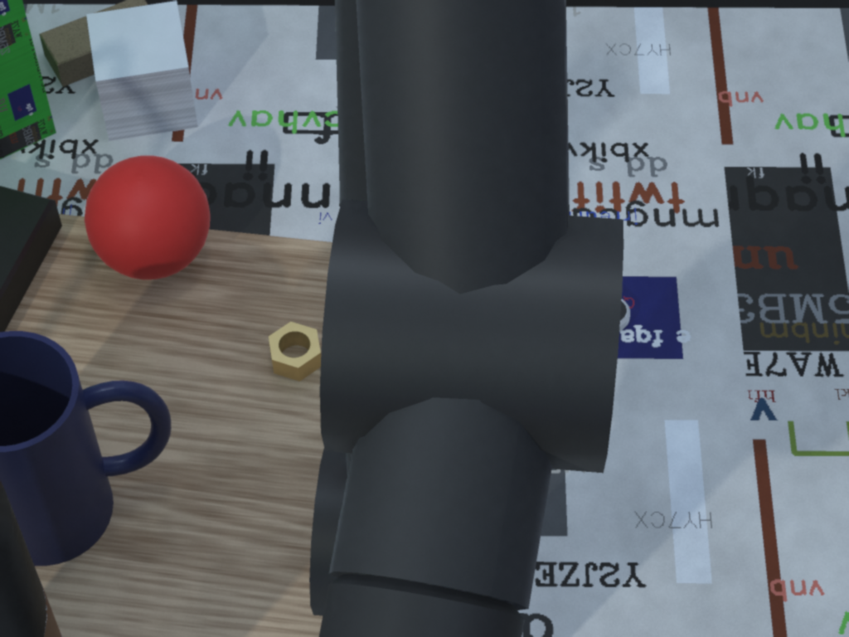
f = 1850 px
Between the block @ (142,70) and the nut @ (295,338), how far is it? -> I'd say 7.1 inches.
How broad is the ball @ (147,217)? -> 2.6 inches or so.
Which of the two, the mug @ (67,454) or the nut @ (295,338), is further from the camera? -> The nut, I'd say.
